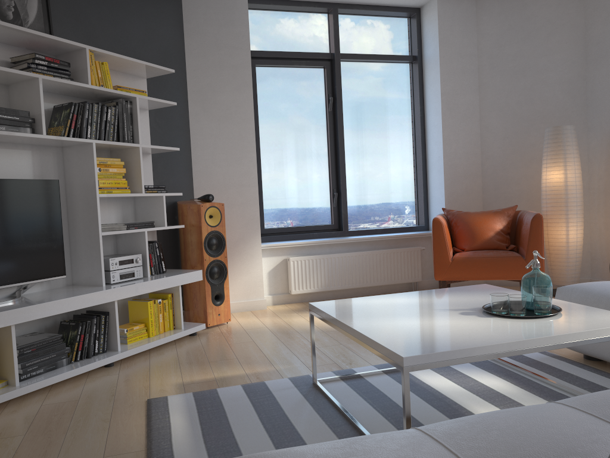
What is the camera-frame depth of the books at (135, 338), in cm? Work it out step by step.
Edge pixels: (120, 339), (148, 336)
Actual size across the line of sight: about 19.8 cm
Apparent size = sqrt((148 - 120)^2 + (339 - 336)^2) = 28 px
Focal length: about 530 px
Depth = focal length * actual size / apparent size = 530 * 19.8 / 28 = 374.8 cm
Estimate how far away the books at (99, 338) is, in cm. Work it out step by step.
Edge pixels: (88, 311), (101, 353)
Actual size across the line of sight: about 28.4 cm
Apparent size = sqrt((101 - 88)^2 + (353 - 311)^2) = 44 px
Depth = focal length * actual size / apparent size = 530 * 28.4 / 44 = 342.1 cm
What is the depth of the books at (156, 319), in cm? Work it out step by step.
Edge pixels: (155, 299), (157, 334)
Actual size across the line of sight: about 25.5 cm
Apparent size = sqrt((157 - 155)^2 + (334 - 299)^2) = 35 px
Depth = focal length * actual size / apparent size = 530 * 25.5 / 35 = 386.1 cm
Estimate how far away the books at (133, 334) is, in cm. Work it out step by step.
Edge pixels: (120, 336), (146, 331)
Actual size across the line of sight: about 18.9 cm
Apparent size = sqrt((146 - 120)^2 + (336 - 331)^2) = 26 px
Depth = focal length * actual size / apparent size = 530 * 18.9 / 26 = 385.3 cm
